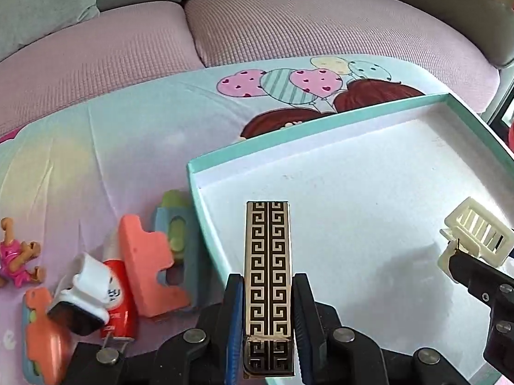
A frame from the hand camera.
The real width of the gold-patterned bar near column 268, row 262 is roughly 0.019 m.
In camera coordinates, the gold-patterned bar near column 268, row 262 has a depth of 0.119 m.
